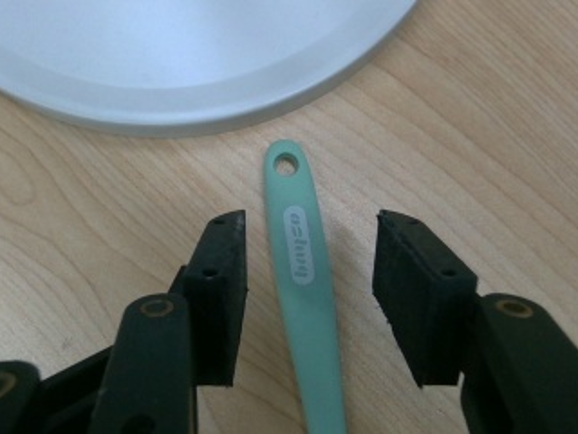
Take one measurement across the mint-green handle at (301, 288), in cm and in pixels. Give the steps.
Actual span ~ 1.6 cm
Edges: (279, 292), (331, 284)
Span in pixels = sqrt((331 - 279)**2 + (292 - 284)**2) = 53 px
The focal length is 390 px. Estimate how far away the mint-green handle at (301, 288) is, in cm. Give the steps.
Depth = focal length * actual span / span in pixels = 390 * 1.6 / 53 = 11.8 cm
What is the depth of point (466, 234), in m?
0.132
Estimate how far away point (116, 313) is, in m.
0.128
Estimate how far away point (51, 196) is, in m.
0.131
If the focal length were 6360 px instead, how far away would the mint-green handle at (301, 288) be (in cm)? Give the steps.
Depth = focal length * actual span / span in pixels = 6360 * 1.6 / 53 = 192.0 cm
